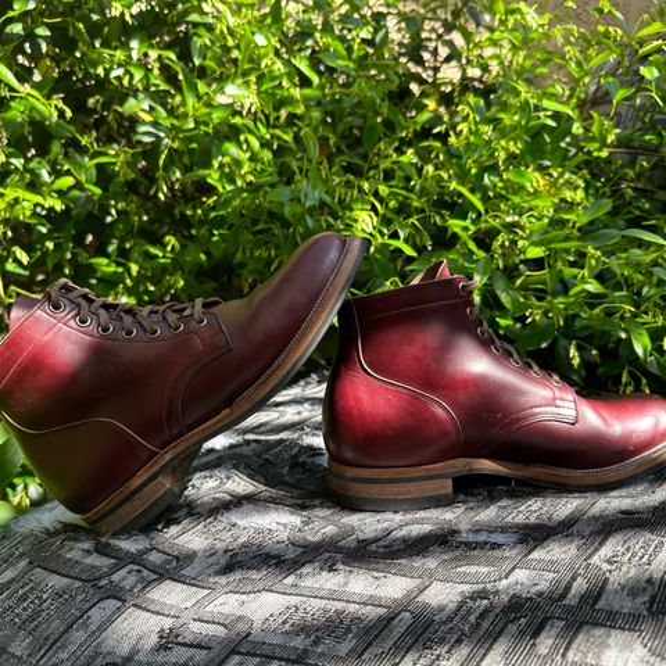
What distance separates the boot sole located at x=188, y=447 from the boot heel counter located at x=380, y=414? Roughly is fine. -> 14 cm
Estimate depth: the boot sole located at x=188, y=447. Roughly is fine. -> 84 cm
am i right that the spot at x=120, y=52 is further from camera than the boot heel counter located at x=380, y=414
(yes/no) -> Yes
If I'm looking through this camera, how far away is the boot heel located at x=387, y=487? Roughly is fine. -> 86 cm
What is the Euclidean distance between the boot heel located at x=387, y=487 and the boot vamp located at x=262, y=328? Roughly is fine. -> 15 cm
